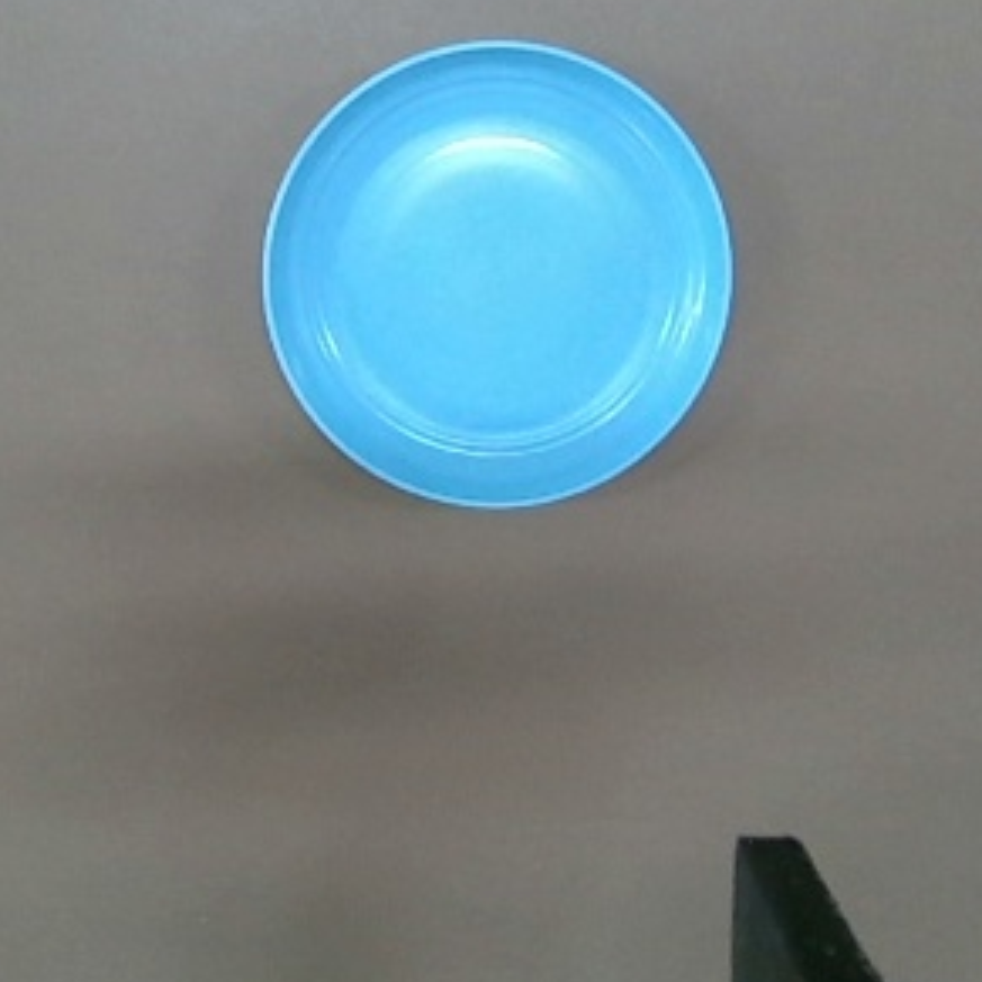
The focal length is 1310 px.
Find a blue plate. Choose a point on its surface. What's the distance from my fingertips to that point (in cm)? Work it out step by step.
Where the fingertips would meet: pixel (353, 867), depth ≈ 16.4 cm
Blue plate: pixel (497, 275), depth ≈ 57.1 cm
Forward = object depth - fingertip depth = 57.1 - 16.4 = 40.7 cm
Right of the fingertips ≈ 3.7 cm
Down from the fingertips ≈ -10.5 cm
Straight-line distance = √(forward² + right² + down²) = √(40.7² + 3.7² + (-10.5)²) = 42.2 cm
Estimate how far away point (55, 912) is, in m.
0.630
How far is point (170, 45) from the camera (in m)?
0.558
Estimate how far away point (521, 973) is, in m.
0.636
